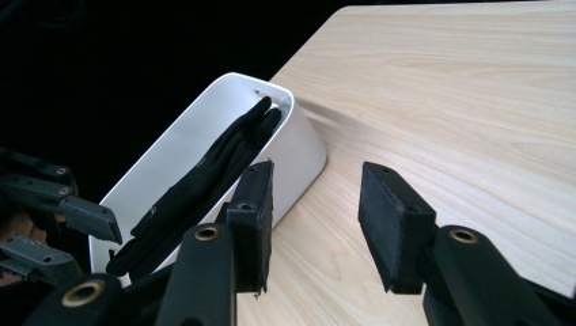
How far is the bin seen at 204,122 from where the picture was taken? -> 43.1 cm from the camera.
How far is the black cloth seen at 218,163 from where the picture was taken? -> 27.1 cm from the camera.
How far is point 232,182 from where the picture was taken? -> 26.6 cm from the camera.
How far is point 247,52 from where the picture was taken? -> 106.7 cm from the camera.
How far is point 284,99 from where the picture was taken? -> 32.0 cm from the camera.
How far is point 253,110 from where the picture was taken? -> 31.3 cm from the camera.
